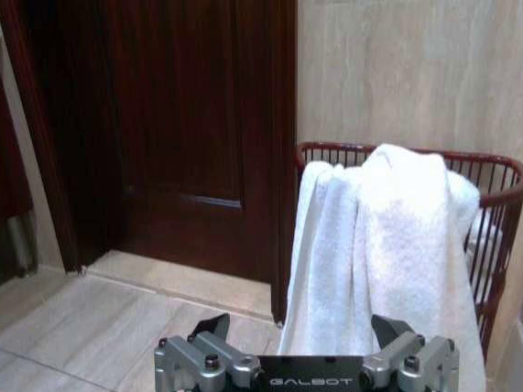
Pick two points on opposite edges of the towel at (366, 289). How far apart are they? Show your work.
Physical span ≈ 24.6 cm
Edges: (288, 286), (470, 293)
Span in pixels = √((470 − 288)² + (293 − 286)²) = 182 px
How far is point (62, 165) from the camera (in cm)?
89.6
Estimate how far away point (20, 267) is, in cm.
97.6
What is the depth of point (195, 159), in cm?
85.6
